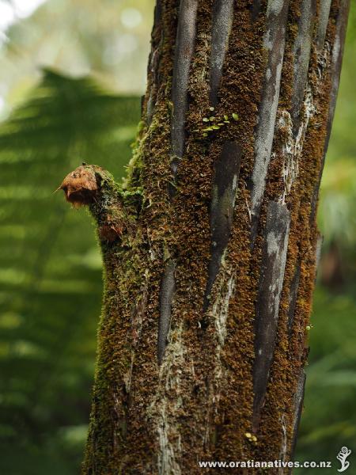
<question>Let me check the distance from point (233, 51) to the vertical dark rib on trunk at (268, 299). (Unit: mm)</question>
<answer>223 millimeters.</answer>
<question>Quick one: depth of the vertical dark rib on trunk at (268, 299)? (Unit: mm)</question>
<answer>673 millimeters.</answer>
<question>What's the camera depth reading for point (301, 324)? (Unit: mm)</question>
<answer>701 millimeters.</answer>
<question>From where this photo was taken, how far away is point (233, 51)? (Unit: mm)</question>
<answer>684 millimeters.</answer>
